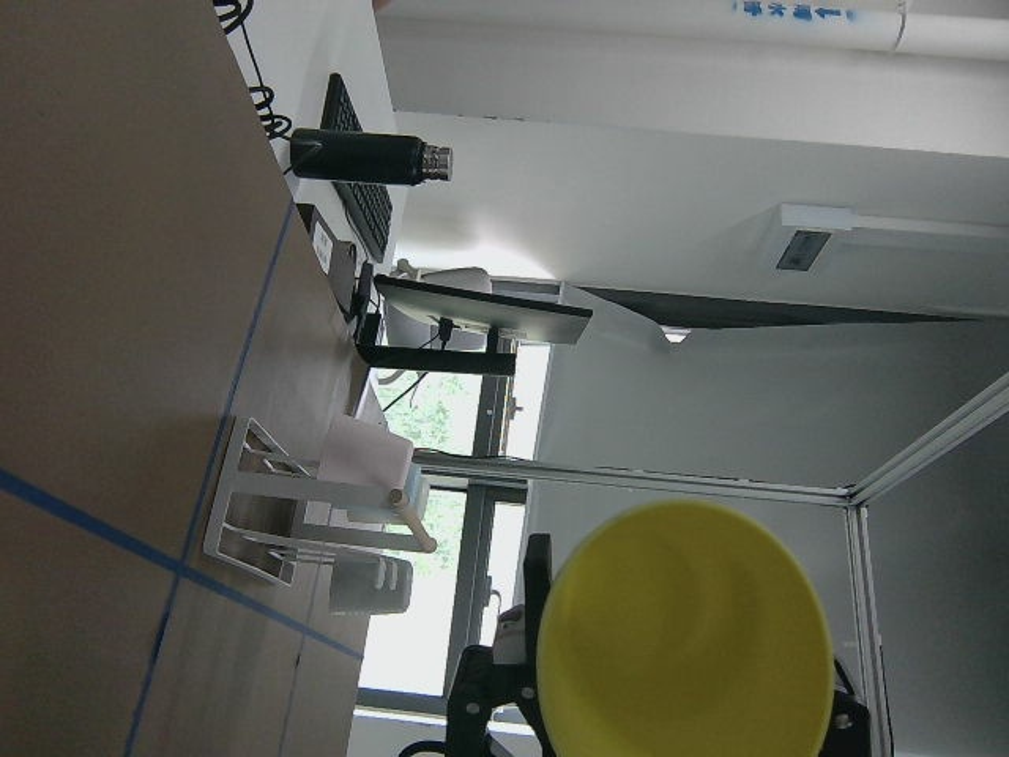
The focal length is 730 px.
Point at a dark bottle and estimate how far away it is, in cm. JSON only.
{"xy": [338, 156], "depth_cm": 104.0}
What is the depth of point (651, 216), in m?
2.68
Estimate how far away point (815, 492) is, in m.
1.43
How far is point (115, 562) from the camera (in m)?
0.53
